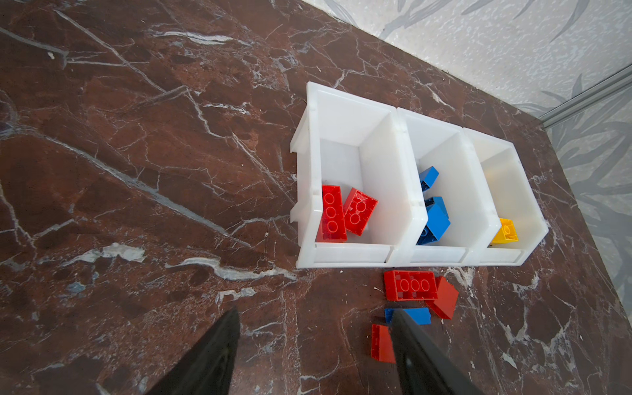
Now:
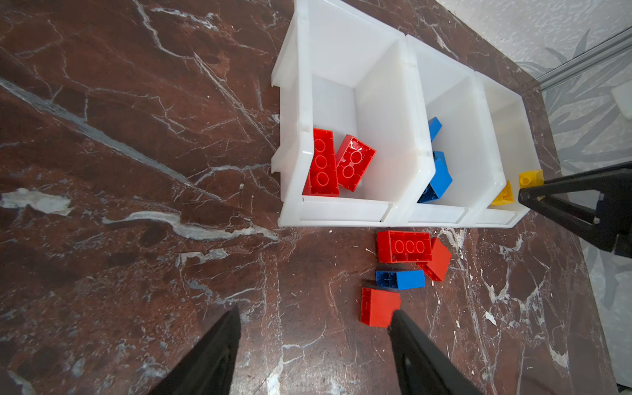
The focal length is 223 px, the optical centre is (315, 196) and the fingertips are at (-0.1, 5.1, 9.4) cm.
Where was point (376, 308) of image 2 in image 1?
[385, 344]
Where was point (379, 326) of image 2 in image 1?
[388, 361]
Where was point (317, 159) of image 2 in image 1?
[328, 210]
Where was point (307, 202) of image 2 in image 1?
[320, 248]
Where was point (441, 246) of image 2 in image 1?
[448, 285]
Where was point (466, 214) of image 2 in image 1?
[468, 254]
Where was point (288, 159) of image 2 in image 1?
[303, 213]
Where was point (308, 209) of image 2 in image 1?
[320, 253]
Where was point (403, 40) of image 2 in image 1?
[394, 112]
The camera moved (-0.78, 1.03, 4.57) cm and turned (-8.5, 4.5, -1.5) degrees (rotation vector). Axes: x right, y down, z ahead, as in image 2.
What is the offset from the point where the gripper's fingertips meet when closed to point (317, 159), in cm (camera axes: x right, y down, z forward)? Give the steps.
Same point in image 1: (328, 210)
Lens distortion: small, but non-square pixels can throw off triangulation
Depth by eye ≈ 21.9 cm
Right of the camera ≈ 0.3 cm
Down from the camera ≈ -3.3 cm
From the fingertips = (right, down, depth) - fingertips = (0.3, -3.3, 21.9) - (-0.1, 5.1, 9.4) = (0.4, -8.4, 12.5) cm
Between the fingers? no
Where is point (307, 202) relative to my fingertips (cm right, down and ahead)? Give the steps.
Same point in image 1: (320, 248)
Lens distortion: small, but non-square pixels can throw off triangulation
Depth by eye ≈ 17.9 cm
Right of the camera = (x - centre x) * depth / focal length = (307 - 315) * 17.9 / 223 = -0.6 cm
Down from the camera = (y - centre y) * depth / focal length = (202 - 196) * 17.9 / 223 = 0.5 cm
From the fingertips = (right, down, depth) - fingertips = (-0.6, 0.5, 17.9) - (-0.1, 5.1, 9.4) = (-0.5, -4.6, 8.5) cm
Between the fingers? no
